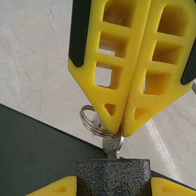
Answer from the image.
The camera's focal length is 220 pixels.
Say how the jaws should travel, in their own frame, to arrive at the key at 114,143. A rough figure will do.
Answer:
left: 0 centimeters, up: 1 centimeter, forward: 2 centimeters
